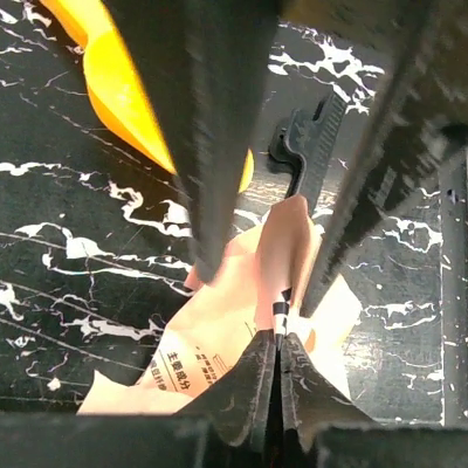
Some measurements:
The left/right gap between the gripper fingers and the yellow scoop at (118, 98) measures 0.098 m to the left.
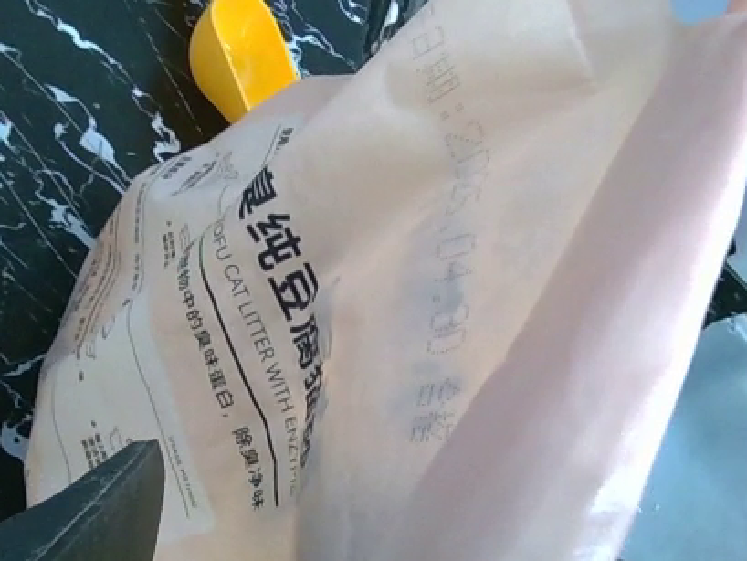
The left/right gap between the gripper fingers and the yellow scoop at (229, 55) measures 0.032 m to the left.
